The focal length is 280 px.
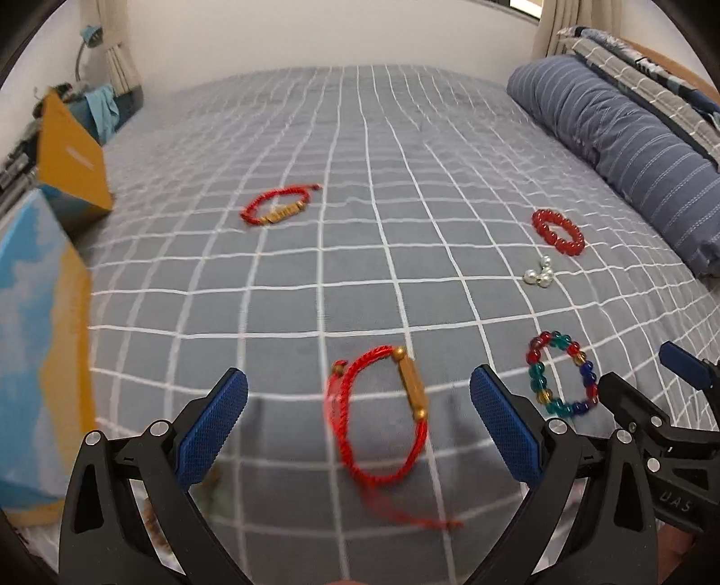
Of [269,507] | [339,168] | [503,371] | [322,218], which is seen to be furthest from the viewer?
[339,168]

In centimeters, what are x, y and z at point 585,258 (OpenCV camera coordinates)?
(24.2, -4.0, 21.9)

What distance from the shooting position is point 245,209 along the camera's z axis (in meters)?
0.241

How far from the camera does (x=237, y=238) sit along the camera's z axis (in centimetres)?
21.9

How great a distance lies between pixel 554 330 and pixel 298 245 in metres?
0.207

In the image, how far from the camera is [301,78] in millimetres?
683

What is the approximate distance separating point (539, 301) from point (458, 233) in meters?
0.091

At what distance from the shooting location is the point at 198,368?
14.4 centimetres

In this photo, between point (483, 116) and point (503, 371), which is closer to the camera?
point (503, 371)

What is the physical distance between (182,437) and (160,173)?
0.477 metres

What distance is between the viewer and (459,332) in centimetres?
16.3

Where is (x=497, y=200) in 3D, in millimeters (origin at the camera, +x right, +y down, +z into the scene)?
(160, -110, 276)

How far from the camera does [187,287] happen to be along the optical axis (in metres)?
0.182

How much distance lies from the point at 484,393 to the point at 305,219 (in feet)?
0.658

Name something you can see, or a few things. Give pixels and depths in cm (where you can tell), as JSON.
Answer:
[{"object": "brown bead bracelet", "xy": [155, 522]}, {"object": "gold tube", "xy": [411, 384], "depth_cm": 14.0}, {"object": "grey checked bed", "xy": [360, 148], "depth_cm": 36.1}]

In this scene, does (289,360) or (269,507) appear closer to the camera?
(269,507)

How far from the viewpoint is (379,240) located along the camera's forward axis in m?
0.214

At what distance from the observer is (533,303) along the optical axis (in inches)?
7.05
